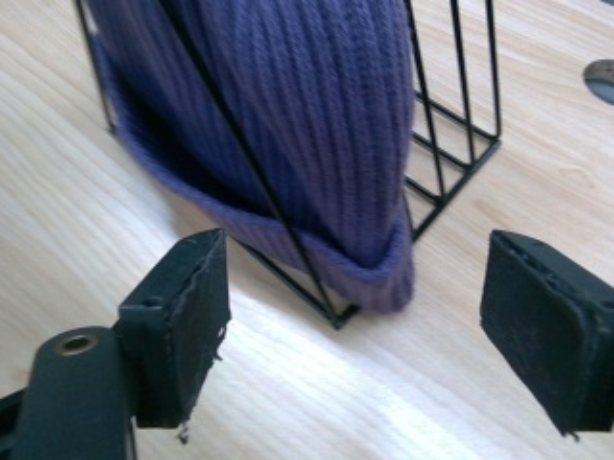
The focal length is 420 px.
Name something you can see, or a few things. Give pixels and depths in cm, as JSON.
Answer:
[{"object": "folded brim", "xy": [346, 263], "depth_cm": 15.9}]

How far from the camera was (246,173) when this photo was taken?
18.7 centimetres

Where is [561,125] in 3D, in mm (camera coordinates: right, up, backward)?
(167, 69, -268)

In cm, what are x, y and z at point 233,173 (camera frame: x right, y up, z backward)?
(-3.4, 2.6, -19.6)

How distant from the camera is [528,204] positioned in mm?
239

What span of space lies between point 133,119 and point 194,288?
0.159 m

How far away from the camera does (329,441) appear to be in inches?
7.19

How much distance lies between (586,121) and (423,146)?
11.5 centimetres

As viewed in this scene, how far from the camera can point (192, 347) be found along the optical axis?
0.259 feet

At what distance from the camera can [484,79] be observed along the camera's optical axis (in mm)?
289

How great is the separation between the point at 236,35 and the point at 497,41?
0.942 feet

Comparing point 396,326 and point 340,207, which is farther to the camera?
point 396,326

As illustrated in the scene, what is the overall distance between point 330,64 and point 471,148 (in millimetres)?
186

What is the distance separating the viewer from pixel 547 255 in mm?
74

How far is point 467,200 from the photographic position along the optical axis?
0.241 metres

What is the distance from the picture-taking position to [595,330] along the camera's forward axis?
6.2 cm

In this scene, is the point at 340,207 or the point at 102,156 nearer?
the point at 340,207

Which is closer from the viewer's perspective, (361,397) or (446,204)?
(361,397)
